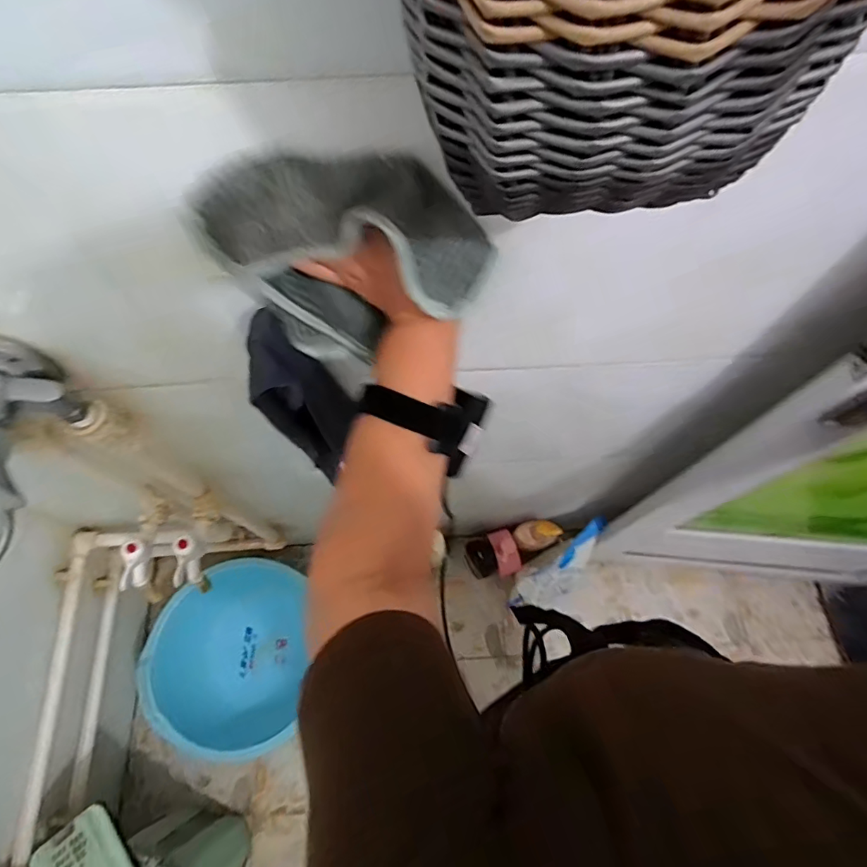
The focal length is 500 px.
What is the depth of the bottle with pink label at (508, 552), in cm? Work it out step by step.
Edges: (468, 565), (563, 530)
Physical size ≈ 23.9 cm
Size in pixels = sqrt((563 - 468)^2 + (565 - 530)^2) = 101 px
Distance from the camera = focal length * physical size / size in pixels = 500 * 23.9 / 101 = 118.3 cm
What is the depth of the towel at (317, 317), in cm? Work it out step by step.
Edges: (206, 248), (494, 248)
Physical size ≈ 20.5 cm
Size in pixels = 494 - 206 = 288 px
Distance from the camera = focal length * physical size / size in pixels = 500 * 20.5 / 288 = 35.6 cm
